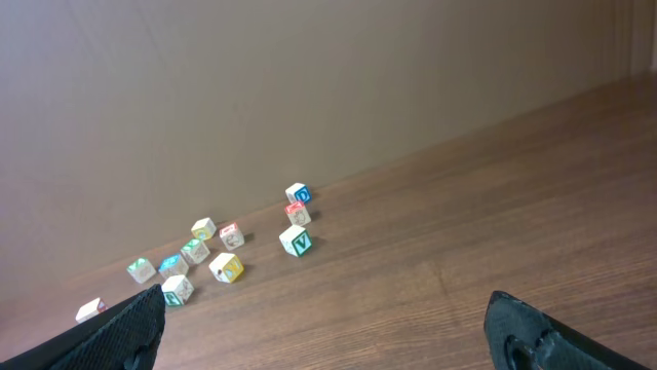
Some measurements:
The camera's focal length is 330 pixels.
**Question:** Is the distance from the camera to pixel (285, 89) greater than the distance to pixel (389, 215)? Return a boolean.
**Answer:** true

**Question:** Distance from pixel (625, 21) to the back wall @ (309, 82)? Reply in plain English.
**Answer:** Taking depth into account, the back wall @ (309, 82) and pixel (625, 21) are 50.3 centimeters apart.

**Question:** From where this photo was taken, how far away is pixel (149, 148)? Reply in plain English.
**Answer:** Looking through the camera, pixel (149, 148) is about 59.0 centimeters away.

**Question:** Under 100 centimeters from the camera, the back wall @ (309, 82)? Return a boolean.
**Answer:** true

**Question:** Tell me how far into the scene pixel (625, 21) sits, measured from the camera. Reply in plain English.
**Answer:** From the look of it, pixel (625, 21) is 51.5 centimeters from the camera.

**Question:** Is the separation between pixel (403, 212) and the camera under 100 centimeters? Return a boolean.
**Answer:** true

